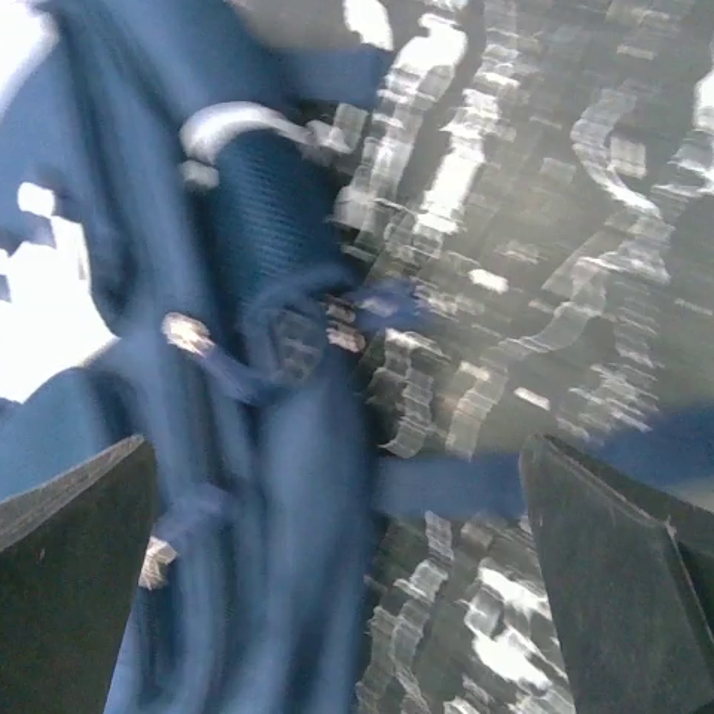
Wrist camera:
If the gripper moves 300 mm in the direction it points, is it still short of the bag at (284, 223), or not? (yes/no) No.
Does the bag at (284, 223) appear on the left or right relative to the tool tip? My answer: left.
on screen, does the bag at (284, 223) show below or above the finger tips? The bag at (284, 223) appears above the finger tips in the image.
